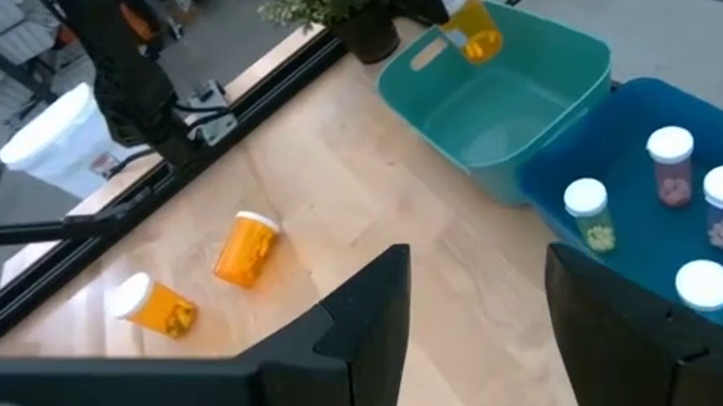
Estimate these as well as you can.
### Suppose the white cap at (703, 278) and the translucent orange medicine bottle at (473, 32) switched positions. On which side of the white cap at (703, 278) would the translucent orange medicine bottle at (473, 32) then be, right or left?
right

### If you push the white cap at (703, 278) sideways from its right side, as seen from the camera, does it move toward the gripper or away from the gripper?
toward the gripper

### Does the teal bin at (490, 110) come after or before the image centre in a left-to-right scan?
after

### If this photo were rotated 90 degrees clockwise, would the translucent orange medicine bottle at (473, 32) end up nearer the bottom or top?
bottom

